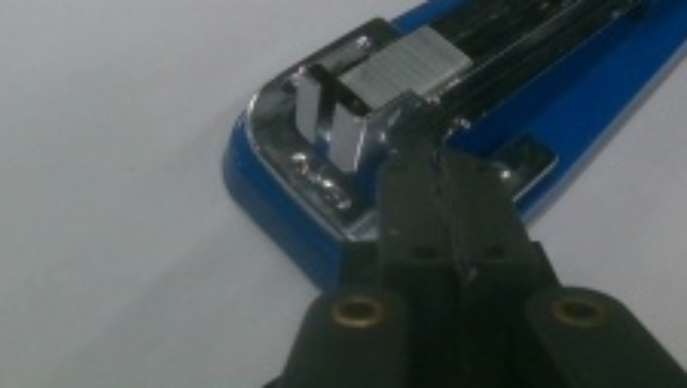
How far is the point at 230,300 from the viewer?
0.13 meters

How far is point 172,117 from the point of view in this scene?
0.15 metres

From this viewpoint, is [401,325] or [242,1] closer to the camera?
[401,325]

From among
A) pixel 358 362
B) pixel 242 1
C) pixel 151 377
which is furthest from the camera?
pixel 242 1

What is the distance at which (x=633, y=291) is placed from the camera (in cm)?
13.7

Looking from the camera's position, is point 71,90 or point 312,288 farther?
point 71,90

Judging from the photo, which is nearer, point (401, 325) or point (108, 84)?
point (401, 325)

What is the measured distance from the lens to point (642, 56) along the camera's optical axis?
0.529 ft

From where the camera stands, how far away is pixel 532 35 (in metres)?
0.14

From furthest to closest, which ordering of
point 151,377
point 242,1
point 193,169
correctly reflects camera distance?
point 242,1 → point 193,169 → point 151,377

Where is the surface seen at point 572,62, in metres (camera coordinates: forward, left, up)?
(0.148, -0.052, 0.030)

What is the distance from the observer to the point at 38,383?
11.8 centimetres

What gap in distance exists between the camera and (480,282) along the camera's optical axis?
74 mm

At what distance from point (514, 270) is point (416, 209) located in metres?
0.02

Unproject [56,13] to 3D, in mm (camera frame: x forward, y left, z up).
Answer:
(165, 71, 45)

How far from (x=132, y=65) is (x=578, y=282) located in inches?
4.44

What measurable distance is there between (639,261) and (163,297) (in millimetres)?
99

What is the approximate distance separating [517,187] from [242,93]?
68 millimetres

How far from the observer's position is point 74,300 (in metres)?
0.13

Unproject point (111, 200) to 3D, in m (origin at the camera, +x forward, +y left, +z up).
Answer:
(0.138, 0.048, -0.001)

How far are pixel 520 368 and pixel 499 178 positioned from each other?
0.03m

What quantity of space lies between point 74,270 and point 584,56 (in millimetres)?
119

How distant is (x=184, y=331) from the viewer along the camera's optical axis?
0.409ft
